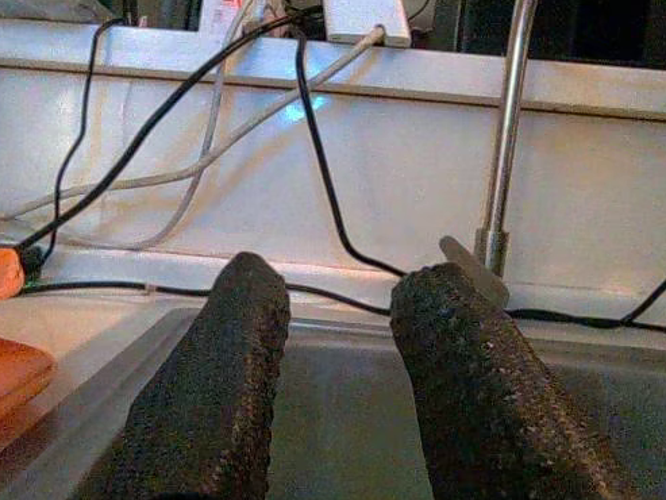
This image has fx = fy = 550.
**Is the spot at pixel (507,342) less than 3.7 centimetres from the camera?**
no

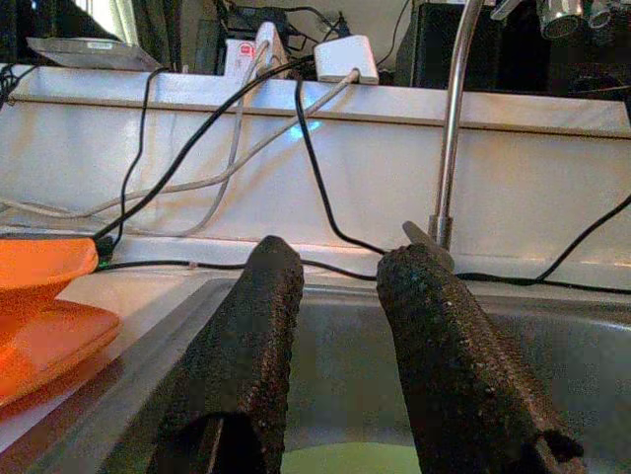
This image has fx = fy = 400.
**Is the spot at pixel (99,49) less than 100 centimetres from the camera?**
yes

